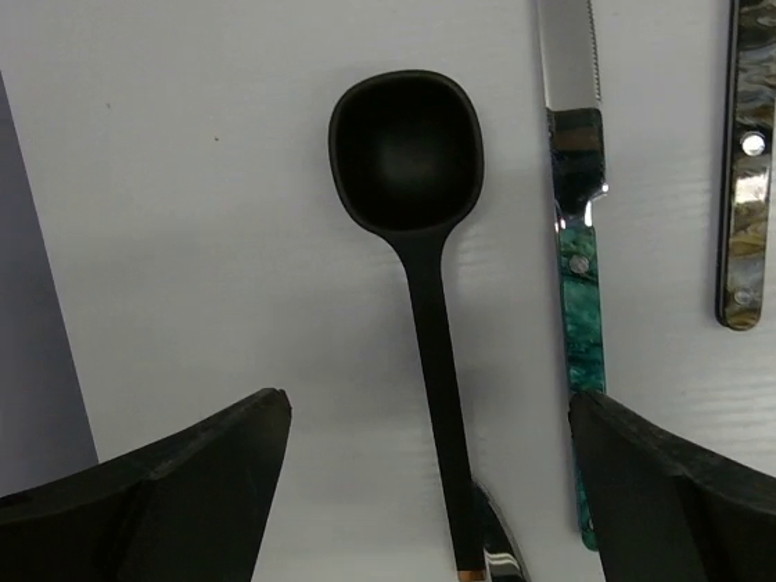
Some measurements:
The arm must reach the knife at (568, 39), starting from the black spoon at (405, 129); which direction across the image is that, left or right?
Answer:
Right
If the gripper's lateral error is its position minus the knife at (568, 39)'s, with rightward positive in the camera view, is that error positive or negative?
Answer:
Negative
